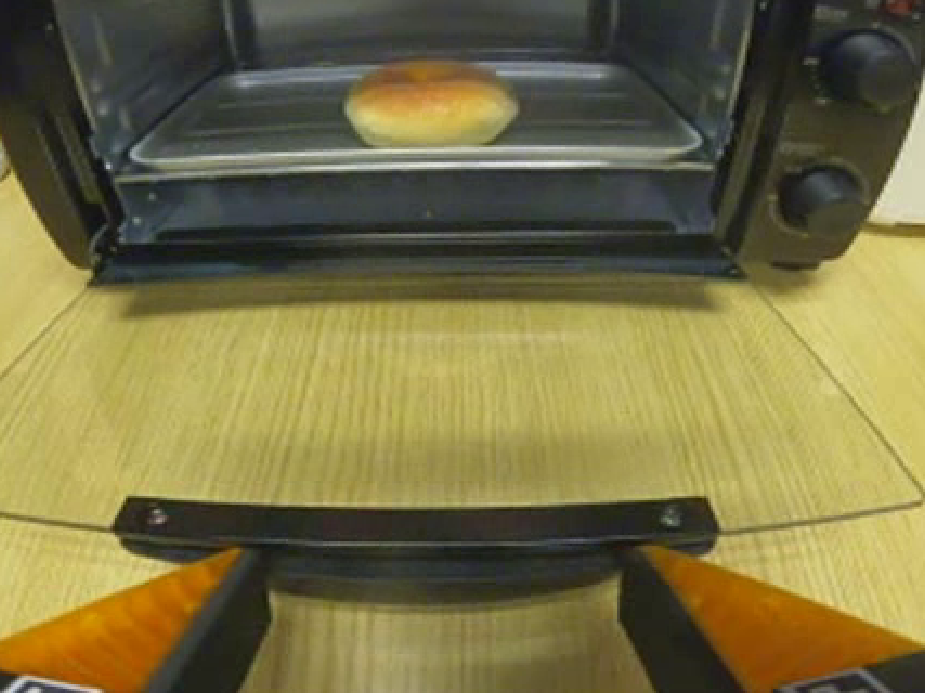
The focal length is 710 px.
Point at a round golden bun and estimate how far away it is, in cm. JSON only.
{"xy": [421, 102], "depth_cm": 28.2}
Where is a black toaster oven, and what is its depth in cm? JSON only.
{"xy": [700, 48], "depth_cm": 26.8}
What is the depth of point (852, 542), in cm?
20.3
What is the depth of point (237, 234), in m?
0.31
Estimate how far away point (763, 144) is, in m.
0.25
